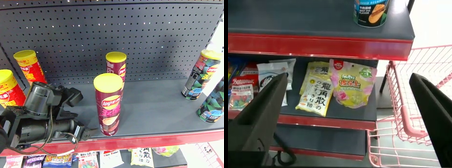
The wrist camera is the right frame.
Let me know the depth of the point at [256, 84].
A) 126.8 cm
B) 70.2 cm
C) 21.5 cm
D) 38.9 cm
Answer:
B
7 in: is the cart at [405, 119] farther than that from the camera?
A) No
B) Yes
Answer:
B
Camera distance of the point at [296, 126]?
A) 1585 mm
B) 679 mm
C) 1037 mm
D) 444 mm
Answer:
C
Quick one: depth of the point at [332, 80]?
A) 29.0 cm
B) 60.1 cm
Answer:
B
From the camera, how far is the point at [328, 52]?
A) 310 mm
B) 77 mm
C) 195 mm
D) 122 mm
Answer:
A
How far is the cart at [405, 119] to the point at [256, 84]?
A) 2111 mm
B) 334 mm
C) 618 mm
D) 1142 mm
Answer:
C
